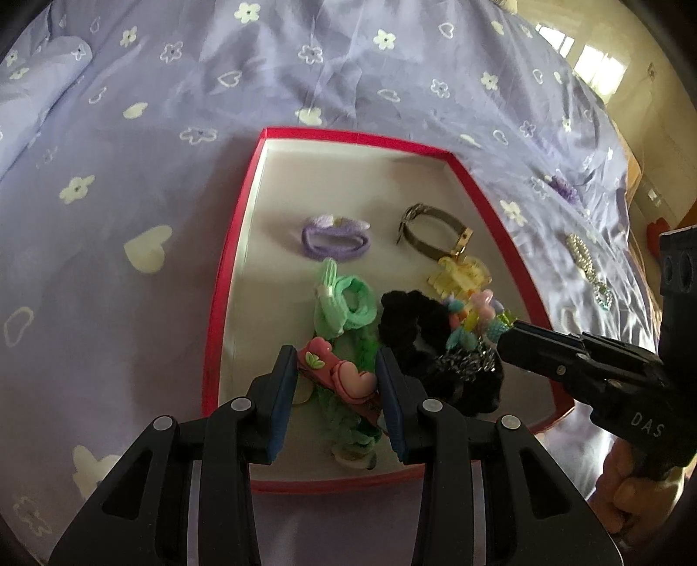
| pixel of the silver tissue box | silver tissue box not visible |
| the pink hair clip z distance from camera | 4.3 in |
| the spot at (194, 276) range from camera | 5.8 in |
